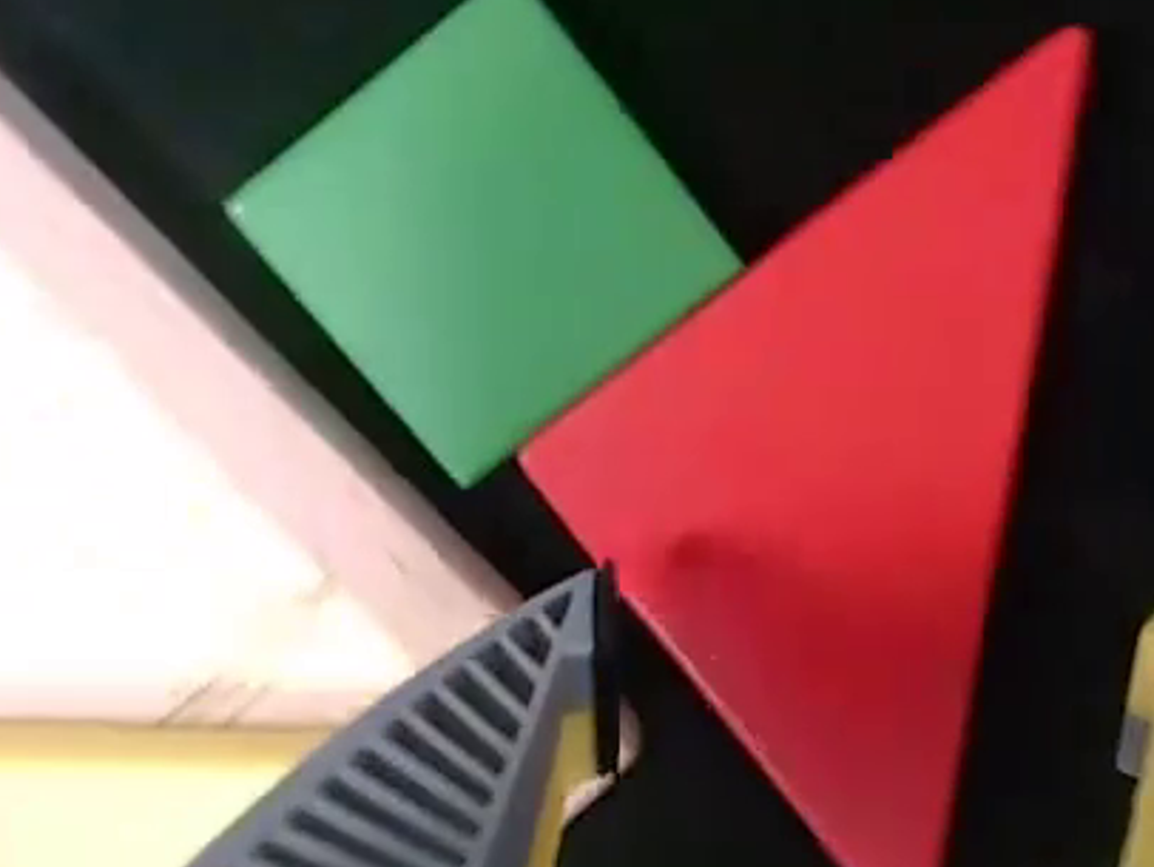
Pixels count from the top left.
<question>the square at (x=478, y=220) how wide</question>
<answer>3.5 centimetres</answer>
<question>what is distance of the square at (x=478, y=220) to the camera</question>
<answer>12.1 centimetres</answer>
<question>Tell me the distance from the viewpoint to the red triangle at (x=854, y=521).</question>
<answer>12.8 centimetres</answer>
